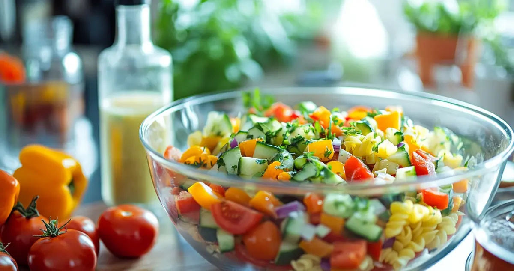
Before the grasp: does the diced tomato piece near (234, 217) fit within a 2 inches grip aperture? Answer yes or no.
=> Yes
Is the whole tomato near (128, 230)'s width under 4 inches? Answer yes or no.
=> Yes
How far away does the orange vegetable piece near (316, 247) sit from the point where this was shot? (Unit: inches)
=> About 27.6 inches.
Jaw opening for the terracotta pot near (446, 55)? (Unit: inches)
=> I'd say 4.5 inches.
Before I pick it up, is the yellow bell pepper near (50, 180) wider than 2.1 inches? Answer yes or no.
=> Yes
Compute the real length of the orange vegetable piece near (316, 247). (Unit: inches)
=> 1.1 inches.
